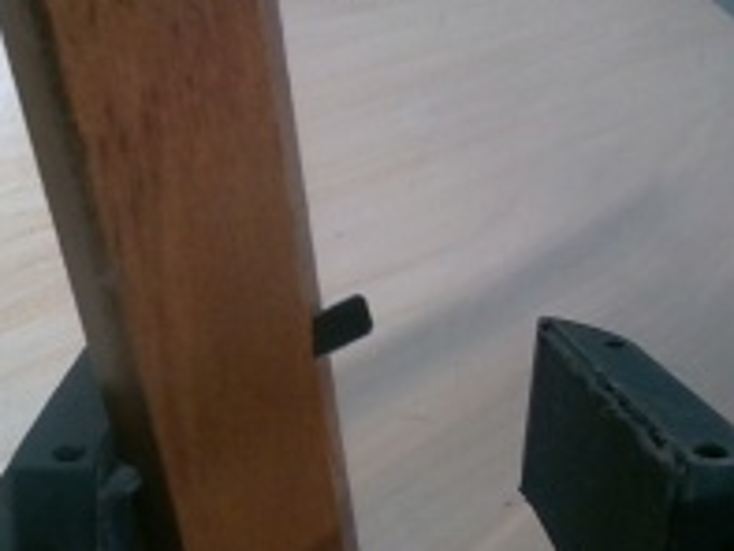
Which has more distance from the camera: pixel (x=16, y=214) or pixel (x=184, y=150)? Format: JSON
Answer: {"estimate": "pixel (x=16, y=214)"}
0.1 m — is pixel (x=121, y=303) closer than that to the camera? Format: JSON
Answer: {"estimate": true}
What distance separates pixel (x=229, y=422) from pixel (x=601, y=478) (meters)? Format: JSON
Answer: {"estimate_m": 0.037}
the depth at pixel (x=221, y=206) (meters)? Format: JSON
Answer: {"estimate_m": 0.067}
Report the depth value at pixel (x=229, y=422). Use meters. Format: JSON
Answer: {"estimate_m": 0.071}
